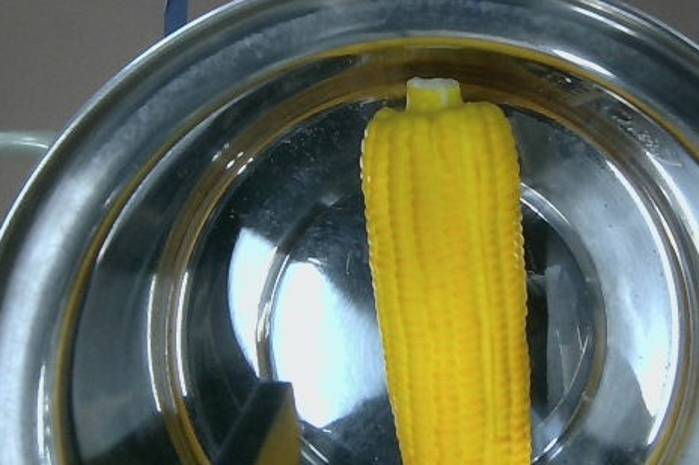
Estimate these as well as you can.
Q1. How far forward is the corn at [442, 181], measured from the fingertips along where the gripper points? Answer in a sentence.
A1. The approach depth from the fingertips to the corn at [442, 181] is about 5.6 centimeters.

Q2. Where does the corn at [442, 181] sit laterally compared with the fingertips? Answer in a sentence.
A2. Taken left-right from the claw, the corn at [442, 181] is located 1.6 centimeters left.

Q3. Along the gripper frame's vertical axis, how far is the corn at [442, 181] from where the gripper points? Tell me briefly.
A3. It's 4.0 centimeters up.

